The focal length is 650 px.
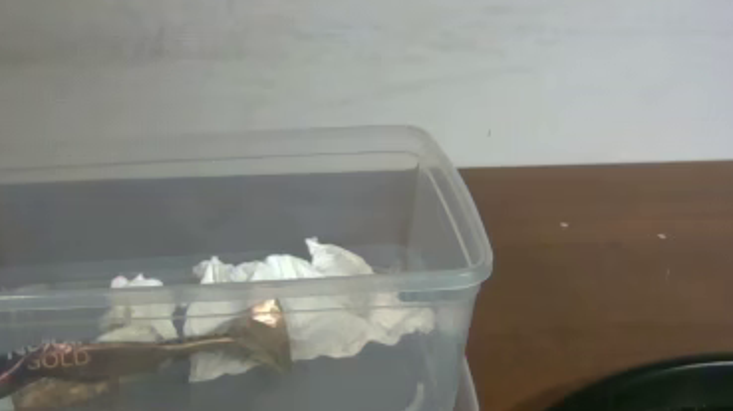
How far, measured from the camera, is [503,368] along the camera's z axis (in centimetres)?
36.7

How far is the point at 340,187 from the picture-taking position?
43.7 centimetres

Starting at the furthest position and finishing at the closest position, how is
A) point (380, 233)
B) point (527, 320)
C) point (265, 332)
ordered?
point (380, 233) → point (527, 320) → point (265, 332)

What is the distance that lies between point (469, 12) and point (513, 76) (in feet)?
0.235

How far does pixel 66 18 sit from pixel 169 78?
0.101 m

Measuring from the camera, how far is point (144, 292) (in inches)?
10.18

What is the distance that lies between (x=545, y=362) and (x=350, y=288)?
0.166 metres

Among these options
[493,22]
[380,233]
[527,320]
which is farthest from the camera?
[493,22]

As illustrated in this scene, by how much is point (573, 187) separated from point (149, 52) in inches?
15.58

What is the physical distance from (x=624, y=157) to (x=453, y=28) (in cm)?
21.3

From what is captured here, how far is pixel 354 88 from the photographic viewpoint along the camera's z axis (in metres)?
0.605

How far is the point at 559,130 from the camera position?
0.634 metres

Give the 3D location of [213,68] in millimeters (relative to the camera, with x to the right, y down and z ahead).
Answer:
(-140, -124, 588)

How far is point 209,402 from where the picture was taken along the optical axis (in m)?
0.310

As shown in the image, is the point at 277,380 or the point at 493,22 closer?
the point at 277,380

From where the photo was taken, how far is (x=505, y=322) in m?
0.406

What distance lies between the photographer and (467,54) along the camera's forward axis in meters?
0.599

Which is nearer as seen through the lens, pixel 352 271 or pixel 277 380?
pixel 277 380

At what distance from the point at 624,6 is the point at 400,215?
0.302 m

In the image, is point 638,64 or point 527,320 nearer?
point 527,320

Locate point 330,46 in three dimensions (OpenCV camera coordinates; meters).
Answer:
(-0.033, -0.141, 0.588)

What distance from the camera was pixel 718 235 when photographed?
0.511 m

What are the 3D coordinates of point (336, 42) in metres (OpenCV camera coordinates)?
(-0.028, -0.144, 0.586)
